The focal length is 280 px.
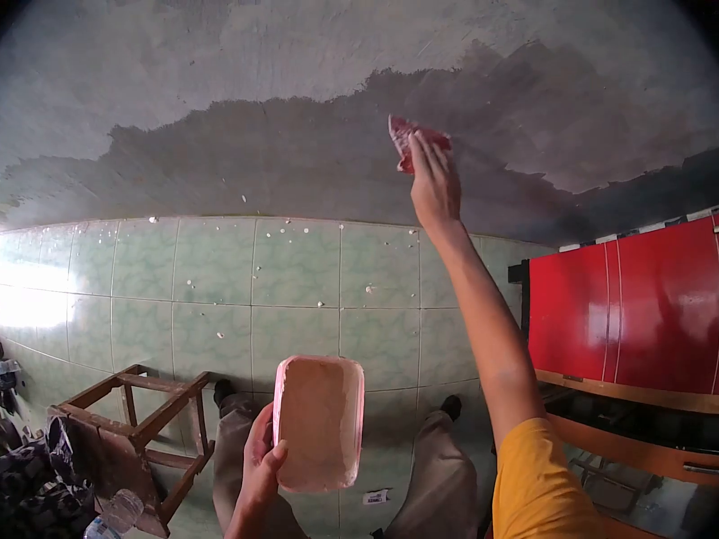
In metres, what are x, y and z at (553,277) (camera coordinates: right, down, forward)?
(0.683, 0.022, 0.799)

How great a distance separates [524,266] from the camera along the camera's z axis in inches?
38.26

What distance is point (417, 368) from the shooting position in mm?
952

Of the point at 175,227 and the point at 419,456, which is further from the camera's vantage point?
the point at 175,227

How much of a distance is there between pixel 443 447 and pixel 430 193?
66.9cm

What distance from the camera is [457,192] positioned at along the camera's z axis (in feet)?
1.343

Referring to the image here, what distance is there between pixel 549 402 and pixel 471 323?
3.334 feet

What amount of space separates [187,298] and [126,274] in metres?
0.285

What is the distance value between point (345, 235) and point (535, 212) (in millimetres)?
694

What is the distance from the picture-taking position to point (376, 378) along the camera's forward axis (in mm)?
922

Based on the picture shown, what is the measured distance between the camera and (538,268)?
0.884 meters

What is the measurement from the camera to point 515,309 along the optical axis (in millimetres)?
1092

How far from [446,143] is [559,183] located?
37.4cm

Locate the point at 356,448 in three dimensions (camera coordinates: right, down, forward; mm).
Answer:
(-2, 236, 310)

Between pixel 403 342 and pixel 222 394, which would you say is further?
pixel 403 342

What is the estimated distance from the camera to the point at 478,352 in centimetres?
32.9

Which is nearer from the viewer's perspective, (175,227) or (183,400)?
(183,400)

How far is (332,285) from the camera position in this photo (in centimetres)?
92.2

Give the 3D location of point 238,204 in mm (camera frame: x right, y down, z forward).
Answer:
(-373, -206, 787)

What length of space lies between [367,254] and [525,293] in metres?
0.651

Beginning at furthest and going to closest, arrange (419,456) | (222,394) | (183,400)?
(222,394) > (419,456) > (183,400)

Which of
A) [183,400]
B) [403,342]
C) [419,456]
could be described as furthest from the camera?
[403,342]

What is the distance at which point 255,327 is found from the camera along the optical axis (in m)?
0.849
